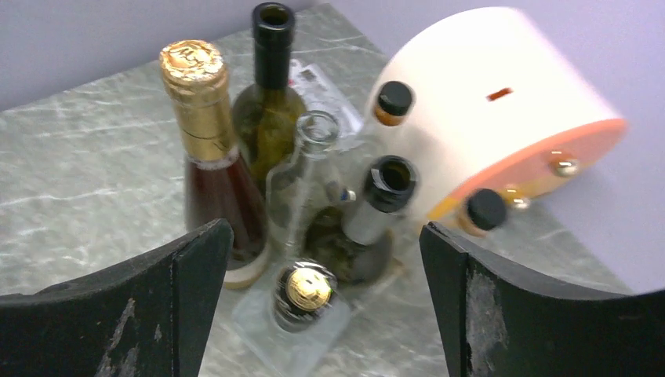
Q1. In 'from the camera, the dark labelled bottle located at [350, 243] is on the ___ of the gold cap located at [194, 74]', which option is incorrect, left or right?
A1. Left

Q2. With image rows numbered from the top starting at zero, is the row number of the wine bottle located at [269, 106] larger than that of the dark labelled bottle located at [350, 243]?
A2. No

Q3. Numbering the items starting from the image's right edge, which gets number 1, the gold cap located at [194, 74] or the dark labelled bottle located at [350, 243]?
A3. The dark labelled bottle

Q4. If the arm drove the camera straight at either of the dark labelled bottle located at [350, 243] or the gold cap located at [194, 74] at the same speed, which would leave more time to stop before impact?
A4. The dark labelled bottle

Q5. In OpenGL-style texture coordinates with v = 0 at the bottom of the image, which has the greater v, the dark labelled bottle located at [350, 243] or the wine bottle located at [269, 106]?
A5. The wine bottle

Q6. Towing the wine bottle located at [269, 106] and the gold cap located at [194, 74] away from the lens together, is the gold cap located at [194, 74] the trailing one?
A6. Yes

